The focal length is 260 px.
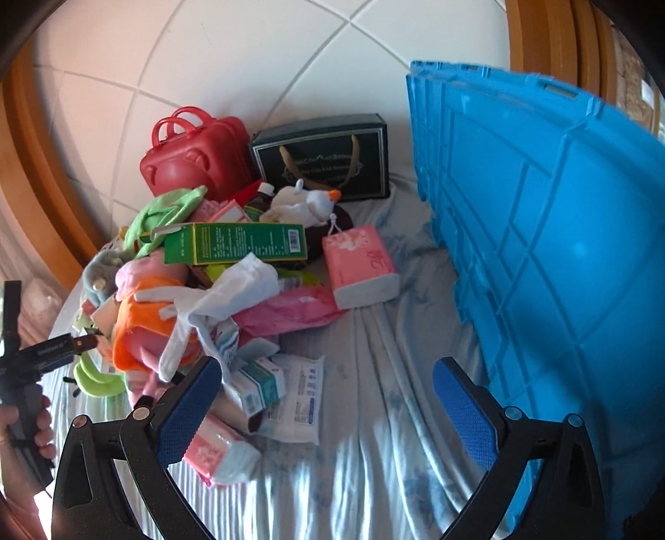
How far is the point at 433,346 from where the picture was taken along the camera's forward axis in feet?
0.981

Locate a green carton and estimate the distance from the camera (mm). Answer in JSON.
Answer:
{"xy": [236, 243], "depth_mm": 297}

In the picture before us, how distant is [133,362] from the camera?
21.9 centimetres

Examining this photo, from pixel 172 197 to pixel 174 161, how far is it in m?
0.121

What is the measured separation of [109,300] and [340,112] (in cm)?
65.2

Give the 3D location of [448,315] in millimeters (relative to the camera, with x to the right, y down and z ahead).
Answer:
(167, 44, 325)

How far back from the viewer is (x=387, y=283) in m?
0.325

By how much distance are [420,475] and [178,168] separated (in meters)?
0.664

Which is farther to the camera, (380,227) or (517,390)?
(380,227)

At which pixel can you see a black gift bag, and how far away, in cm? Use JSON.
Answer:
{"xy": [324, 162], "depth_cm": 47.3}

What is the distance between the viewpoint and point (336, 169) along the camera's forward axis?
48.3cm

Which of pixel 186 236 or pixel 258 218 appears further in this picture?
pixel 258 218

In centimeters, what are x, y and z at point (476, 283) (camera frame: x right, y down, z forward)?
(12.6, 0.0, 19.0)

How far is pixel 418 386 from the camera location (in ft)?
0.834

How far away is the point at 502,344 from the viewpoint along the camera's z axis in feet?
0.469

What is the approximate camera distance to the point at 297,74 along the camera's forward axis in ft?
1.550

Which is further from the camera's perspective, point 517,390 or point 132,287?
point 132,287

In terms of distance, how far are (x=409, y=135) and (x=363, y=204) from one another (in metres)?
0.296

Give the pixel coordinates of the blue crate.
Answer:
(552, 258)

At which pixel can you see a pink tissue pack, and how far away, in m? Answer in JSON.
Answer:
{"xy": [359, 266], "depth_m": 0.333}

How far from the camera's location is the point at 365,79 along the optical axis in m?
0.486
